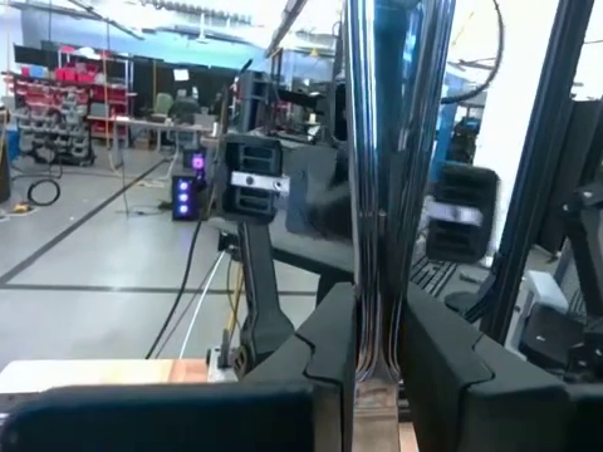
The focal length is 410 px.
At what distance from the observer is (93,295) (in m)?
2.633

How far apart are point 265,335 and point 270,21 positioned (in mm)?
4670

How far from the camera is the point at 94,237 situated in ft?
11.456

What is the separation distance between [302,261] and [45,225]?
3460mm

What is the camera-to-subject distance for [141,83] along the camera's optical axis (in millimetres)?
4694

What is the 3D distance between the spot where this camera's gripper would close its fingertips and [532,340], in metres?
1.434

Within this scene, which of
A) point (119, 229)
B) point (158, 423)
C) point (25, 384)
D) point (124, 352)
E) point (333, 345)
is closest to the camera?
point (158, 423)

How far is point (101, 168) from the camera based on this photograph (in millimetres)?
5390

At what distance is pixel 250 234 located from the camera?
0.614m

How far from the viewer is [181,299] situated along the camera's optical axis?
272.7cm

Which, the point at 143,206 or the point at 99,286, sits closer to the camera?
the point at 99,286

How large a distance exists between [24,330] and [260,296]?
2175 millimetres

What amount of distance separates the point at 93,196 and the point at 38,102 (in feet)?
4.011

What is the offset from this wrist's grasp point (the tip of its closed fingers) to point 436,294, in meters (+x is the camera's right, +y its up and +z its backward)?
(0.303, -0.144, -0.837)

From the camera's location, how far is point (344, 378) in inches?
2.50

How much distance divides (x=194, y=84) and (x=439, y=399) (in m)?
5.051

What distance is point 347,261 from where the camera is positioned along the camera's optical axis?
3.055 ft

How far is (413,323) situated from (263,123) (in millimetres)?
1025

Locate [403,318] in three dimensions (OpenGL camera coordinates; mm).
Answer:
(23, -21, -89)

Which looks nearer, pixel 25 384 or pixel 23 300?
pixel 25 384

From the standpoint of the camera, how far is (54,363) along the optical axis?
0.697 meters

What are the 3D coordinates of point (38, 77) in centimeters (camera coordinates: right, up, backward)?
(-280.3, 159.5, -461.1)

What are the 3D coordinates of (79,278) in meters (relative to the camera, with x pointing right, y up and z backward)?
(-1.459, -0.347, -2.821)

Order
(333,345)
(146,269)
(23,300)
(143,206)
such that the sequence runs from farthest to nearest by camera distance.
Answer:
(143,206)
(146,269)
(23,300)
(333,345)

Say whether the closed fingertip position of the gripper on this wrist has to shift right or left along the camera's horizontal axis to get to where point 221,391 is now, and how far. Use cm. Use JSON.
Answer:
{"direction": "left", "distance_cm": 2.7}

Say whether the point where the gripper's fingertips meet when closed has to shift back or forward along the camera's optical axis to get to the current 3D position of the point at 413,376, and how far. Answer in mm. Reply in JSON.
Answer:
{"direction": "back", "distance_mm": 24}

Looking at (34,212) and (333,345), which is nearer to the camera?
(333,345)
